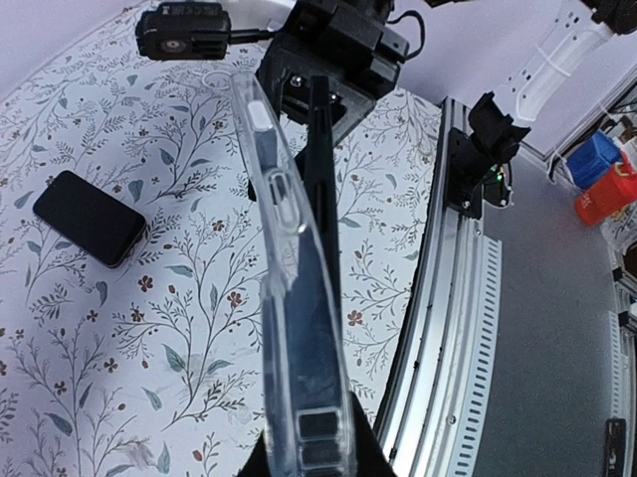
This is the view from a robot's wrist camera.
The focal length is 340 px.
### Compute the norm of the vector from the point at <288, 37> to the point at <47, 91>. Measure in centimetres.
50.5 centimetres.

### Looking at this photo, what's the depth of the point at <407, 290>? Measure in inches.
15.7 inches.

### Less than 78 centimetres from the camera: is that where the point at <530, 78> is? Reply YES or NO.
YES.

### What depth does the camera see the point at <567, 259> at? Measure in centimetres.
51.9 centimetres.

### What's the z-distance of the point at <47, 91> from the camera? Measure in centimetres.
40.0 centimetres.

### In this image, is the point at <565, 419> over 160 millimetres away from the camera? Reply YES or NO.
YES.

